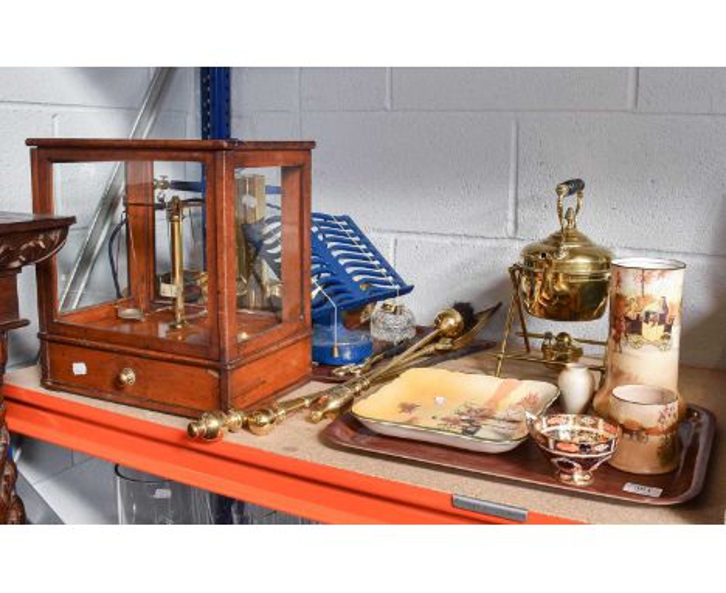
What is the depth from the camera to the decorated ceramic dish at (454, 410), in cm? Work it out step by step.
Edges: (350, 409), (528, 430)
Physical size across the view: about 21.8 cm
Size in pixels = sqrt((528 - 350)^2 + (430 - 409)^2) = 179 px
Focal length: about 830 px
Depth = focal length * physical size / size in pixels = 830 * 21.8 / 179 = 101.1 cm
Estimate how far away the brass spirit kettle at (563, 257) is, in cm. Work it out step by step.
Edges: (563, 181), (563, 322)
Physical size across the view: about 19.2 cm
Size in pixels = 322 - 181 = 141 px
Depth = focal length * physical size / size in pixels = 830 * 19.2 / 141 = 113.0 cm
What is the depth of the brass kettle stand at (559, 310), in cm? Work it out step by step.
Edges: (499, 344), (606, 343)
Physical size across the view: about 16.1 cm
Size in pixels = sqrt((606 - 499)^2 + (344 - 343)^2) = 107 px
Depth = focal length * physical size / size in pixels = 830 * 16.1 / 107 = 124.9 cm
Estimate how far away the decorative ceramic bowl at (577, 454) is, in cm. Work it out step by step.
Edges: (529, 435), (618, 435)
Physical size across the view: about 8.9 cm
Size in pixels = 618 - 529 = 89 px
Depth = focal length * physical size / size in pixels = 830 * 8.9 / 89 = 83.0 cm
